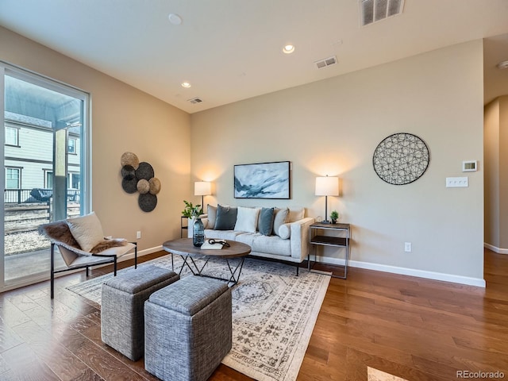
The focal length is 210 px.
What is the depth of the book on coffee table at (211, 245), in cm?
255.4
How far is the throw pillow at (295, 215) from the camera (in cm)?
359.5
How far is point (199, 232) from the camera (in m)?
2.658
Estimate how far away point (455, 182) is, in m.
2.703
